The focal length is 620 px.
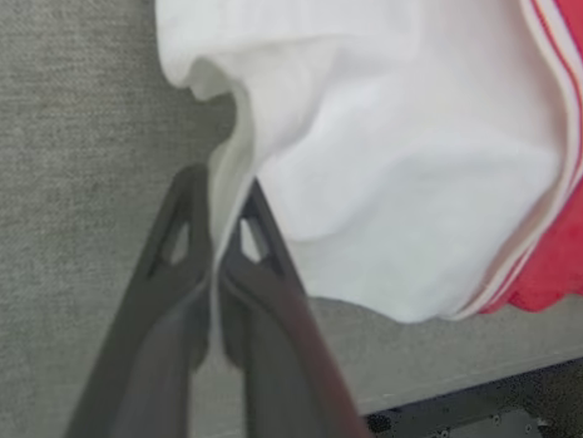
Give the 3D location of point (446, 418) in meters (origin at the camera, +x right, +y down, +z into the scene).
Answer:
(0.112, 0.146, 0.497)

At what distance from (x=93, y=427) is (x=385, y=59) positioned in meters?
0.10

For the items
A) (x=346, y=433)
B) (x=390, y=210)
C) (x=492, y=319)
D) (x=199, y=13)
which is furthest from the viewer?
(x=492, y=319)

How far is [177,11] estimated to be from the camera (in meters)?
0.12

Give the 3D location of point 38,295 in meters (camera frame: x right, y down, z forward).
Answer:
(-0.058, 0.018, 0.136)

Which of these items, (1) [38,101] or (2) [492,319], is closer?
(1) [38,101]

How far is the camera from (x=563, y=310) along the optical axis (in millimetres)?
221

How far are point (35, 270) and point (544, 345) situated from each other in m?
0.17

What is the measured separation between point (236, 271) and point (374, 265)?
0.07 meters

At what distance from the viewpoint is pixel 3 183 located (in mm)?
124

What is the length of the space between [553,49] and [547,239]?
0.06 metres

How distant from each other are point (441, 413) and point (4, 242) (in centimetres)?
43.1

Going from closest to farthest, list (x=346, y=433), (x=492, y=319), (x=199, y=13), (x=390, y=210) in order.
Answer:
(x=346, y=433), (x=199, y=13), (x=390, y=210), (x=492, y=319)

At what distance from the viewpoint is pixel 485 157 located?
0.468 feet

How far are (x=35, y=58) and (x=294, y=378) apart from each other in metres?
0.09

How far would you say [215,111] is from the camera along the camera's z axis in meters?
0.14

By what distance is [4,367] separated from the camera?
139 mm

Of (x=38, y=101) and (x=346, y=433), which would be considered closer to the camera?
(x=346, y=433)

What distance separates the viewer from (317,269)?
0.14 metres

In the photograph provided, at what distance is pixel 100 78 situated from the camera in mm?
126

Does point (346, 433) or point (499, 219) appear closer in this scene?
point (346, 433)

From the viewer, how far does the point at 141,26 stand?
127 mm

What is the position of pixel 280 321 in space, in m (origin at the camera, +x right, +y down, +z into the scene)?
(-0.002, 0.012, 0.077)
